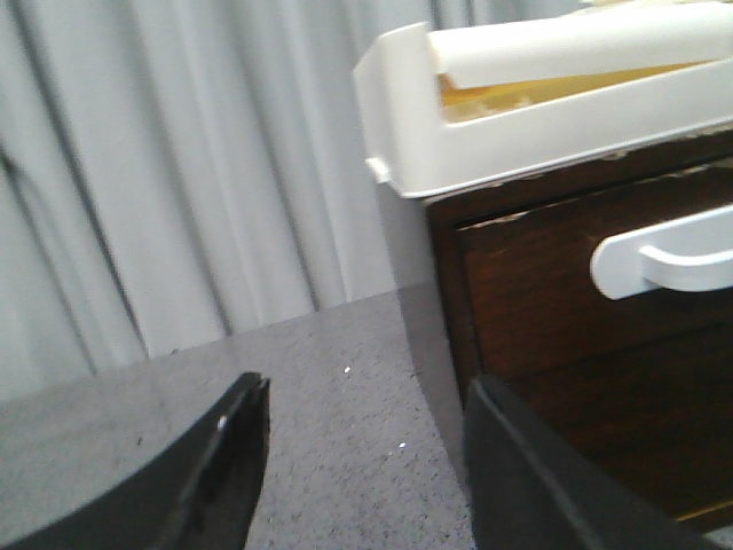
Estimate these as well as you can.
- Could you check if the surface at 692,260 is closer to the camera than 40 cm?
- Yes.
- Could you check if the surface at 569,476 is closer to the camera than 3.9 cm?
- No.
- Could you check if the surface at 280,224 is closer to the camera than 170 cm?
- Yes.
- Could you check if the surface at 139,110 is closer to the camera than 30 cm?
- No.
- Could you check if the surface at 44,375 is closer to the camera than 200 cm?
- Yes.
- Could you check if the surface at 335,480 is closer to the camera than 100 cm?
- Yes.
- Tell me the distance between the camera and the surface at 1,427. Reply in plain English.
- Its depth is about 69.1 cm.
